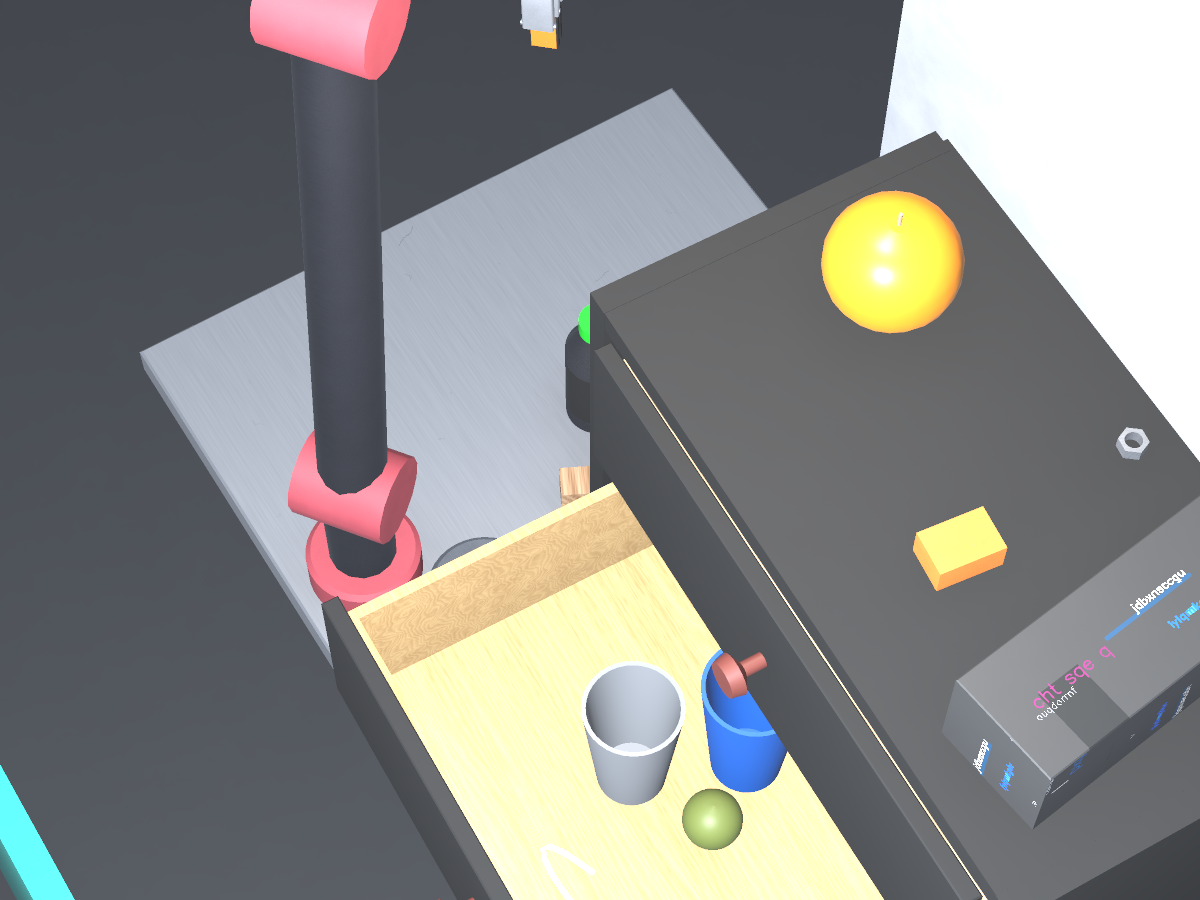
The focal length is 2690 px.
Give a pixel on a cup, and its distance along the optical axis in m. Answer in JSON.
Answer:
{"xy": [632, 723], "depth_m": 1.771}

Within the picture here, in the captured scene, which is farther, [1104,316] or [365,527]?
[1104,316]

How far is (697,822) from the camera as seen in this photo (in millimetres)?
1730

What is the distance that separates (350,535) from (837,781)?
0.517 m

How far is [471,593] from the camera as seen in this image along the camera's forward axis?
178.4cm

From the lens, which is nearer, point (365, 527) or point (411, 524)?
point (365, 527)

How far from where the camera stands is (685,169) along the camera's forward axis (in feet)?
7.349

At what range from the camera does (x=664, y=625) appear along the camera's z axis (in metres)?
1.840

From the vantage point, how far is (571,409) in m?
2.100

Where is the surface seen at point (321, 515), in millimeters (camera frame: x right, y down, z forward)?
(-199, 47, 1919)

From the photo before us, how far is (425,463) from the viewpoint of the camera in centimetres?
209.7

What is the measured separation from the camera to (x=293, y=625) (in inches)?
109.83

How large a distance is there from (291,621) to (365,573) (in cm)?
81.0

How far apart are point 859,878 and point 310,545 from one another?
0.516 metres

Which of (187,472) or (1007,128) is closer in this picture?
(1007,128)

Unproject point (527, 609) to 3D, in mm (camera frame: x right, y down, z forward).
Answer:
(-50, 110, 1845)

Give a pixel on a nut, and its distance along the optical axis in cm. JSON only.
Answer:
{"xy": [1135, 436], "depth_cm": 157.3}

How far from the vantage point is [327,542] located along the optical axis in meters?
1.994

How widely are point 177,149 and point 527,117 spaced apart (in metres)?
0.406
